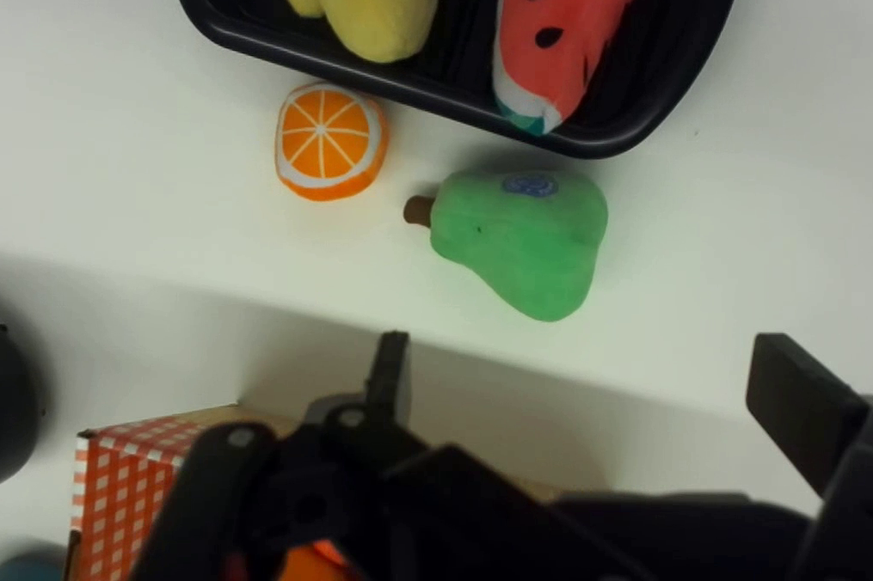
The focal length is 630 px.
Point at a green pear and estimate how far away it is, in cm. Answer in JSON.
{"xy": [530, 236], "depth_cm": 26.7}
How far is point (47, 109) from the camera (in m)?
0.348
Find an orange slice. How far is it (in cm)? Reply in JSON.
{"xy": [327, 143], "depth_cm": 28.9}
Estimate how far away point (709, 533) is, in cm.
8.9
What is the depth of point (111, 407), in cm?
37.7
